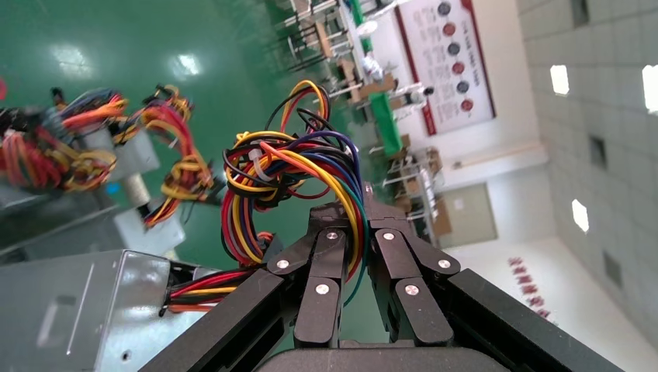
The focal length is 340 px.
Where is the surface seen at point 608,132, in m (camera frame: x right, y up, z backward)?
(3.963, 0.815, -4.783)

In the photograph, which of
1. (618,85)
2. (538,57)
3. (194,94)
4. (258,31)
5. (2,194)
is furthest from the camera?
(538,57)

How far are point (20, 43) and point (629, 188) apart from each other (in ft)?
20.769

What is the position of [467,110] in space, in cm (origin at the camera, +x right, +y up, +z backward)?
(283.5, 165.5, -701.2)

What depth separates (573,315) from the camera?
5.633m

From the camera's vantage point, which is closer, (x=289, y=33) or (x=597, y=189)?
(x=289, y=33)

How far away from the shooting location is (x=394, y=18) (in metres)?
6.574

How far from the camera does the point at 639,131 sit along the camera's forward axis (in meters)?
4.217

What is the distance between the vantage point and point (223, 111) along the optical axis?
247.1 cm

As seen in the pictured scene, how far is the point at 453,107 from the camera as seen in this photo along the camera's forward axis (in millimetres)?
7031

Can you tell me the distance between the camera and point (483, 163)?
23.566 feet

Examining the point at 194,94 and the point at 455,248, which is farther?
the point at 455,248

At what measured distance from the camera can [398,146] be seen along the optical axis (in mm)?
6065

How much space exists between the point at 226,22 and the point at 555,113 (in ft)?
19.301

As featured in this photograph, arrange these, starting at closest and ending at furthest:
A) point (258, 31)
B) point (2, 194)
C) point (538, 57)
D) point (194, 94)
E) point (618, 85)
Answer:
point (2, 194) < point (194, 94) < point (258, 31) < point (618, 85) < point (538, 57)

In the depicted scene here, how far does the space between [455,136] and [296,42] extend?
446.1 centimetres

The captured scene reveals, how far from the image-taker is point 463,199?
7.476 metres

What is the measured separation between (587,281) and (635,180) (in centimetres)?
250.9

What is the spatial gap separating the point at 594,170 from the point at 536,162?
165.7 cm

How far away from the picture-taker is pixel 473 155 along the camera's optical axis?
7278 millimetres

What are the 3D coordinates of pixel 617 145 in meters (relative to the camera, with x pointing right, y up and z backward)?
(4.002, 0.625, -4.685)

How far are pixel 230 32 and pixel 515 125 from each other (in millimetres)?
6238
